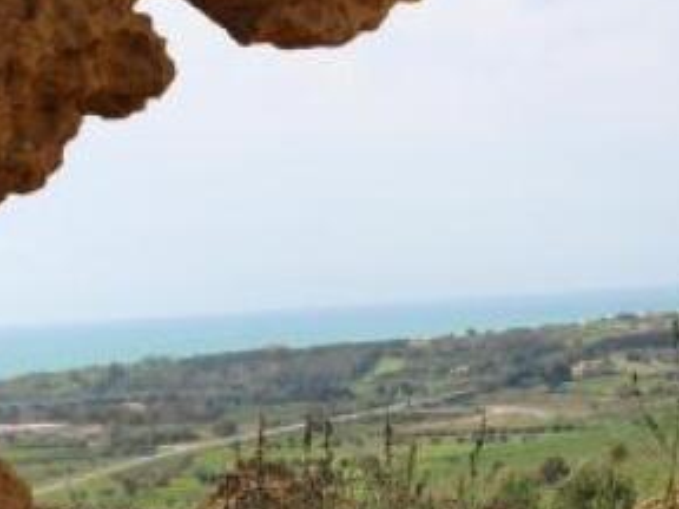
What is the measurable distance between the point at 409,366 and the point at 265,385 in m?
6.25

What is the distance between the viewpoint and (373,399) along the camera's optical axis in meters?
52.0

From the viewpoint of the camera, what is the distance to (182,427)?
54192 mm

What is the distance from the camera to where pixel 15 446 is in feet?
176

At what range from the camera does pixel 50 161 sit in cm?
453

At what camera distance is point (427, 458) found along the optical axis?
1359 cm

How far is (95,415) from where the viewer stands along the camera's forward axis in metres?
64.0

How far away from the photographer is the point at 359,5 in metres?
5.28

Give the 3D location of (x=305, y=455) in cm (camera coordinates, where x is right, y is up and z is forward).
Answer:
(-21, -123, 1022)

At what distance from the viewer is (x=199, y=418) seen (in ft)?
189

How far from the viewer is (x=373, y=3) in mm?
5348

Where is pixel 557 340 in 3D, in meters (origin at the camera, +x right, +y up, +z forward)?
(9.10, -3.59, 69.64)

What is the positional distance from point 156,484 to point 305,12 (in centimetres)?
2884

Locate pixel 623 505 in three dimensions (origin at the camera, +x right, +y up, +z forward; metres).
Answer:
(1.96, -1.74, 11.48)
